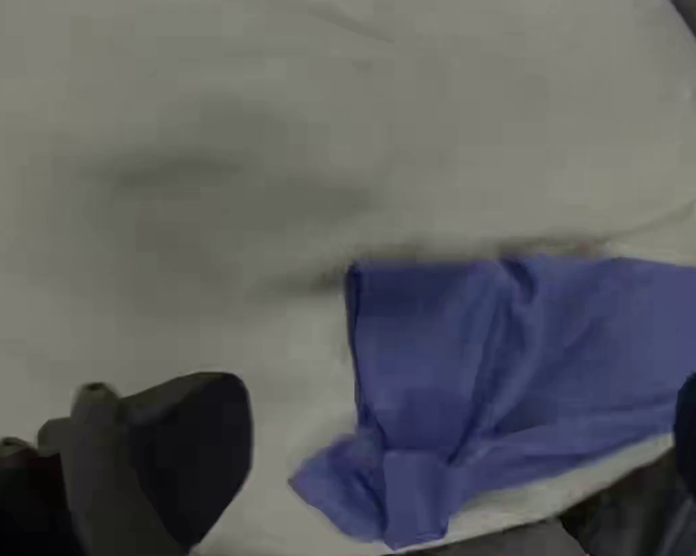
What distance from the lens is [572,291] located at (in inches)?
9.92

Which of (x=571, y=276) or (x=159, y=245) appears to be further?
(x=571, y=276)

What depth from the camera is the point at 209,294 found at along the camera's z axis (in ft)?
0.638

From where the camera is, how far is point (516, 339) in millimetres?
232

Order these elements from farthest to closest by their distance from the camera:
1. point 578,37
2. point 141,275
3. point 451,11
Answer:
1. point 578,37
2. point 451,11
3. point 141,275

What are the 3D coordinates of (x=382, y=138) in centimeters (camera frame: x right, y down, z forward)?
(2.1, -9.3, 24.8)

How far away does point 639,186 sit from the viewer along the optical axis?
32.9 centimetres

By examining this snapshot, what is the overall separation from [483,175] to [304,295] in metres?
0.159

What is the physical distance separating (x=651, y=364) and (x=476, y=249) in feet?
0.600

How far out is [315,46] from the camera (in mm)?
253

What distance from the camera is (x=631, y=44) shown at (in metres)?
0.462

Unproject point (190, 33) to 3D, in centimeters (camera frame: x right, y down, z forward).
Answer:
(-12.4, -16.0, 22.6)

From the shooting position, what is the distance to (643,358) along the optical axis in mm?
245

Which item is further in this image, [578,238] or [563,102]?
[563,102]

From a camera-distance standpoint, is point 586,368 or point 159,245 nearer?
point 159,245

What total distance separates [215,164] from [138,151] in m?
0.048

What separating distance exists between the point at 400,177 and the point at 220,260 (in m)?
0.124

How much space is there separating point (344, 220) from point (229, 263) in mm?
71

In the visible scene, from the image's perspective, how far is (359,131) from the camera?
244mm

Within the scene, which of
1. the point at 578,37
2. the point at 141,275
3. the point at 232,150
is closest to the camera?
the point at 141,275

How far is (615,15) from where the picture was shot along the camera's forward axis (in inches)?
19.01

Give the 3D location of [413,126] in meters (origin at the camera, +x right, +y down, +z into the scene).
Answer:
(0.045, -0.109, 0.259)

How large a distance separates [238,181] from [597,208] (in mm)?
301
